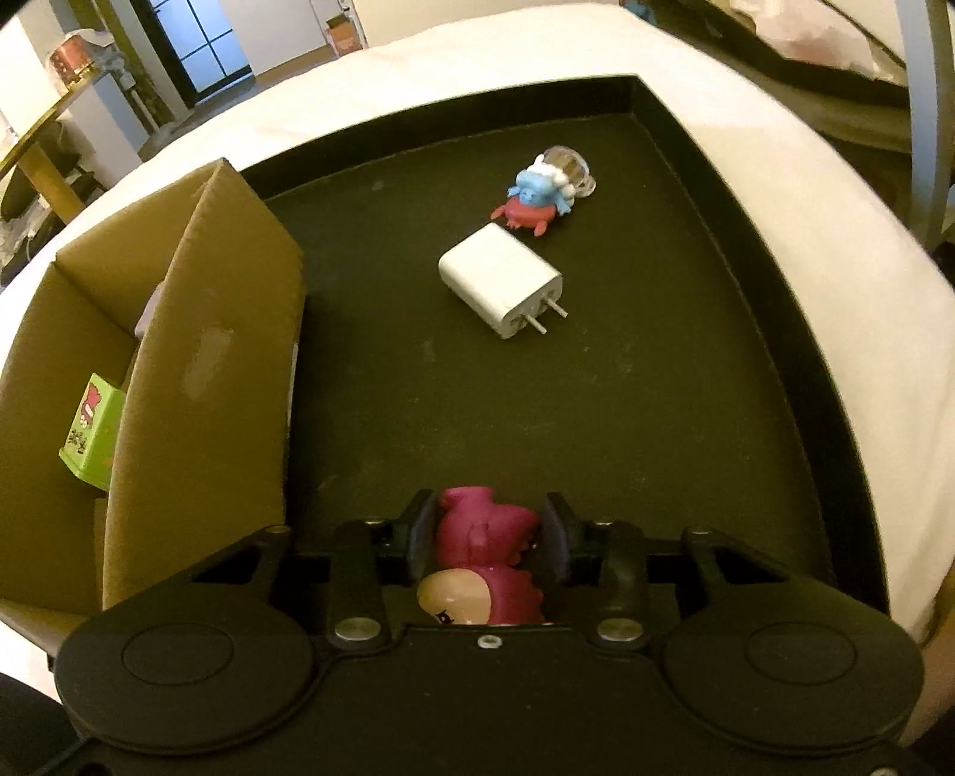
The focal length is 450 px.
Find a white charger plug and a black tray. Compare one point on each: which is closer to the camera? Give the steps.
White charger plug: at (501, 289), depth ~ 18.7 cm
Black tray: at (787, 302), depth ~ 15.5 cm
Depths: 15.5 < 18.7
Closer to the camera: black tray
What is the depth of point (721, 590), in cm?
6.3
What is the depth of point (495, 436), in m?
0.175
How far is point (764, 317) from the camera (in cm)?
17.4
